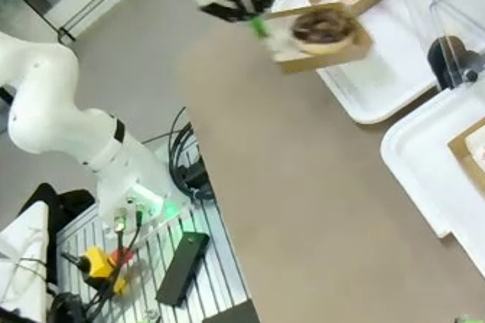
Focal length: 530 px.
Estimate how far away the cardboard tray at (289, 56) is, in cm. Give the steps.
True span: about 14.2 cm
Opposite edges: (267, 45), (365, 29)
Span in the image = sqrt((365 - 267)^2 + (45 - 29)^2) = 99 px
Distance from the camera = focal length * true span / span in the image = 530 * 14.2 / 99 = 76.0 cm
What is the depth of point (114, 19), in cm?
373.2
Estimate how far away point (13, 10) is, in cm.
362.1
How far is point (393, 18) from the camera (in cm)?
83.3
